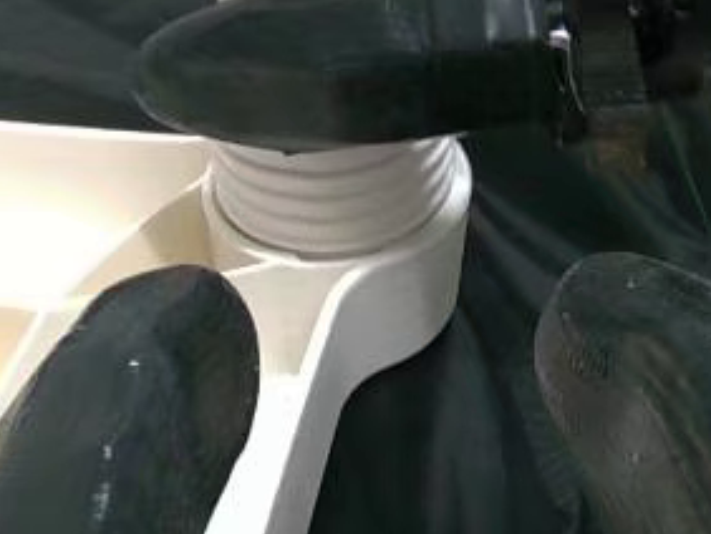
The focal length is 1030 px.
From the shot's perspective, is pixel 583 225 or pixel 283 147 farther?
pixel 583 225

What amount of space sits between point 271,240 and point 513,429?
0.06 m

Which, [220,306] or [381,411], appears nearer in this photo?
[220,306]

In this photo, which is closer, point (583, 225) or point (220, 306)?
point (220, 306)

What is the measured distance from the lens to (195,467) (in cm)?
7.8

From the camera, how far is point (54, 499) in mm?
63

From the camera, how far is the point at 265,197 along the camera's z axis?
0.639ft

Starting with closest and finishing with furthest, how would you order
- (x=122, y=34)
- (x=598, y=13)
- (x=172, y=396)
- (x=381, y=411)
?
1. (x=172, y=396)
2. (x=598, y=13)
3. (x=381, y=411)
4. (x=122, y=34)

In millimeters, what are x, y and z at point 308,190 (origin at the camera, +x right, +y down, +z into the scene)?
(-9, -15, 191)

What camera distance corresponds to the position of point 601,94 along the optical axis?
163 millimetres

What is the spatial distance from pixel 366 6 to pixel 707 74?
0.208ft

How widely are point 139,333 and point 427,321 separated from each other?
0.471 feet

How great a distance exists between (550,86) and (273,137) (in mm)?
48

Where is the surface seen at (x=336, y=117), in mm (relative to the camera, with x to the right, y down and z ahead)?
(-3, -25, 168)

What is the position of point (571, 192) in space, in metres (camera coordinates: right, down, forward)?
(0.054, -0.019, 0.259)

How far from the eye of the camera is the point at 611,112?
6.48 inches

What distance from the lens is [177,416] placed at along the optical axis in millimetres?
76

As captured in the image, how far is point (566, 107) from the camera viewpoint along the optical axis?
0.17 meters

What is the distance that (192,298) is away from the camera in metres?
0.09

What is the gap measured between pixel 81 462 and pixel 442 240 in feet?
0.48

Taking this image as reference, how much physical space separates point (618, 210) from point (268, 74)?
12.1cm

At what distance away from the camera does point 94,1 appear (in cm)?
31.7

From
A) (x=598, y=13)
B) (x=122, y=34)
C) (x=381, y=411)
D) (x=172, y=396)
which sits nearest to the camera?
(x=172, y=396)
